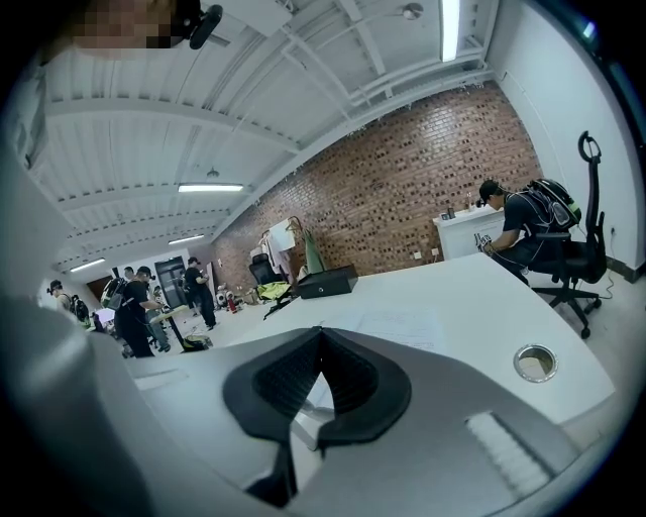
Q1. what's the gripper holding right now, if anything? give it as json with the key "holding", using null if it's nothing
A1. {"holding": null}

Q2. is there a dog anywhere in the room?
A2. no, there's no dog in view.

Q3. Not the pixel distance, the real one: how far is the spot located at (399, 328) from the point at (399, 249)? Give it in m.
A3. 1.97 m.

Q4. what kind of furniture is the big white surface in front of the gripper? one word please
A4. table

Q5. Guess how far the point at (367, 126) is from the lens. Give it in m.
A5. 1.79 m.

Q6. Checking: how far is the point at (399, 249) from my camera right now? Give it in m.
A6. 2.01 m.

